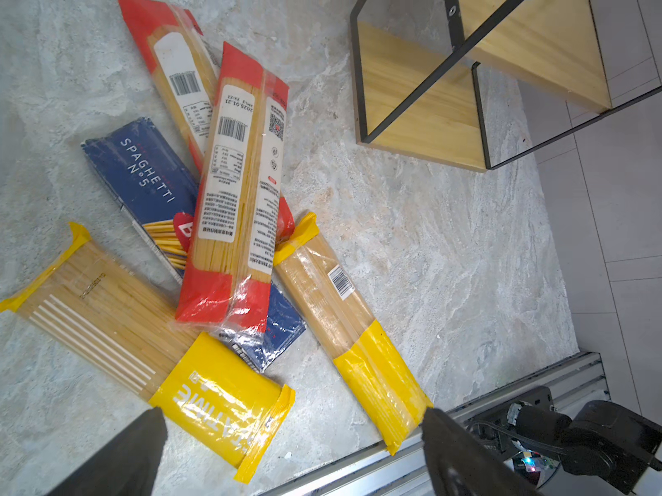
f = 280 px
Relative to the camera, is the surface at (x=190, y=106) nearer than the surface at (x=257, y=51)? Yes or no? -> yes
Which lies at the greater depth: the surface at (x=325, y=283) or the surface at (x=124, y=300)? -> the surface at (x=325, y=283)
Compute the depth of the surface at (x=41, y=103) in camera coordinates. -> approx. 24.2 cm
Distance from the surface at (x=257, y=51) to the surface at (x=325, y=283)? -> approx. 31.0 cm
At what distance from the camera does the surface at (x=523, y=395) appear? -> approx. 50.9 cm
What's the 3D distance the surface at (x=190, y=106) to the surface at (x=41, y=103)? -> approx. 13.8 cm
distance from camera to the surface at (x=274, y=298)? -> approx. 29.9 cm
How much is the distance from the surface at (x=274, y=298) to the surface at (x=523, y=395)? -> approx. 47.8 cm
